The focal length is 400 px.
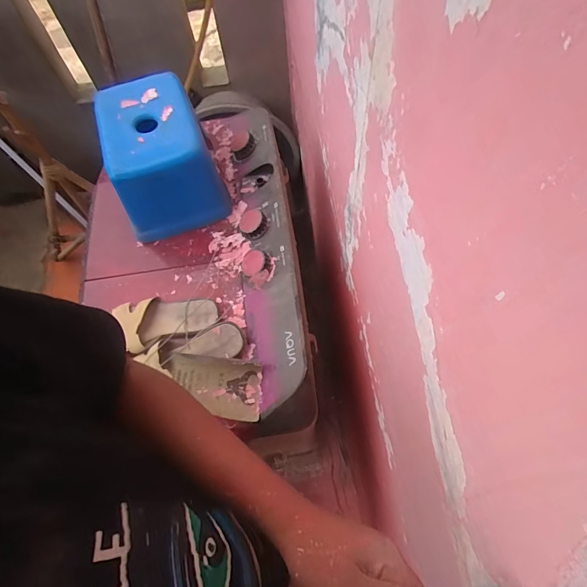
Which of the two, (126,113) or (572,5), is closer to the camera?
(572,5)

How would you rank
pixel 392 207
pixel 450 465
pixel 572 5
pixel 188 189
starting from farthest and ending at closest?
pixel 188 189
pixel 392 207
pixel 450 465
pixel 572 5

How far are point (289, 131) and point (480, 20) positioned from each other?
1.66 m

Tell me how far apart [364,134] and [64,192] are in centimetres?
173.7

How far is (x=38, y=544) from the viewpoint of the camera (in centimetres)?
19.3

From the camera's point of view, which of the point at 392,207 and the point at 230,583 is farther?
the point at 392,207

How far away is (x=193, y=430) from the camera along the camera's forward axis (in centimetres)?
39.1

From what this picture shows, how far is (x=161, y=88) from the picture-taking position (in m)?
0.81

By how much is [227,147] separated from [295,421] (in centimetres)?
63.0

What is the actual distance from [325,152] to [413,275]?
1.883ft

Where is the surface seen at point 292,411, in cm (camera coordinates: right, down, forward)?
(-0.2, 19.1, 65.0)

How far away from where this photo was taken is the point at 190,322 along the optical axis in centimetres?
72.5

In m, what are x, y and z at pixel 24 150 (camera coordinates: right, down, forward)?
(-1.073, -0.568, 1.601)

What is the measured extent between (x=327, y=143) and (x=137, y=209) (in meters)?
0.41

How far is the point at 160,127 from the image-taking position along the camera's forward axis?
0.77m

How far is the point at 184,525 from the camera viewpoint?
0.29 meters

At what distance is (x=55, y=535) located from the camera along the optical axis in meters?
0.20

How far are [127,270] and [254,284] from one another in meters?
0.28

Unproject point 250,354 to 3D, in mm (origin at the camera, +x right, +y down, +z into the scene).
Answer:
(-75, 107, 704)

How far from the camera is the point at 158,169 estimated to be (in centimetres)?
72.2

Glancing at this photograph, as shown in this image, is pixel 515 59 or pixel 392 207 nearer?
pixel 515 59

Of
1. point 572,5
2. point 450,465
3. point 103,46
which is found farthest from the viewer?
point 103,46

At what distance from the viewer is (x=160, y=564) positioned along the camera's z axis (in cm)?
25.5
